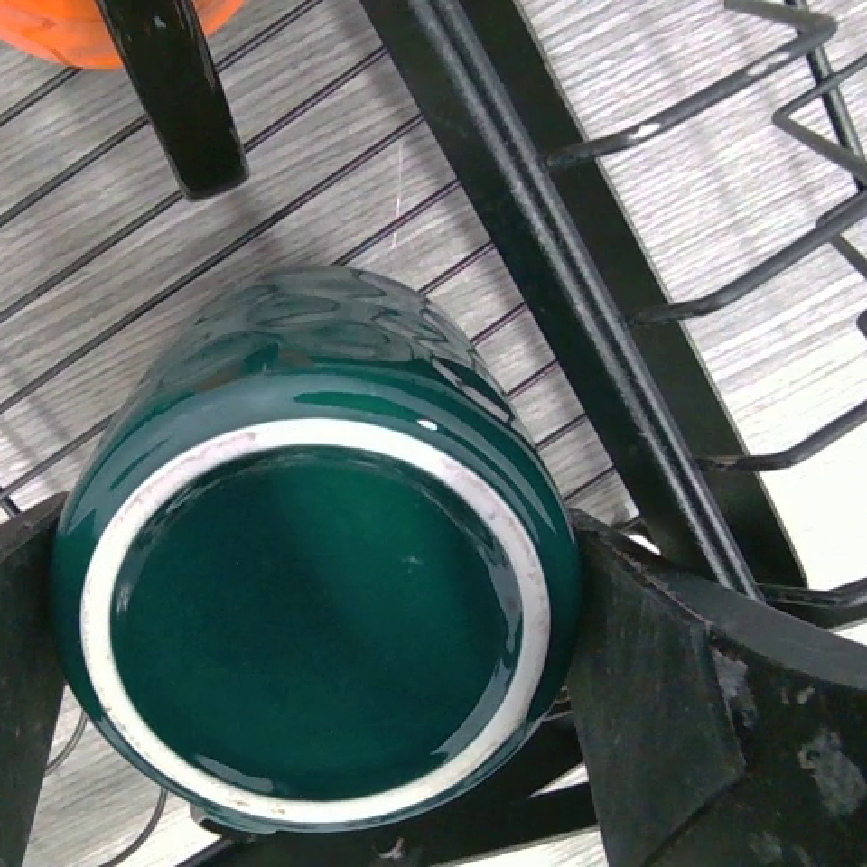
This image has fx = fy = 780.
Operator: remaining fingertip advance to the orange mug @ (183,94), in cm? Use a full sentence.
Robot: Measured along the approach axis, the fingertips are short of the orange mug @ (183,94) by 4.0 cm.
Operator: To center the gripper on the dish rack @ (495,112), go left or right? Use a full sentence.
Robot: In the photo, the dish rack is found to the right of the gripper.
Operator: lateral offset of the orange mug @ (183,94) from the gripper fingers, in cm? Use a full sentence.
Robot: The off-center distance of the orange mug @ (183,94) from the gripper centerline is 2.1 cm to the left.
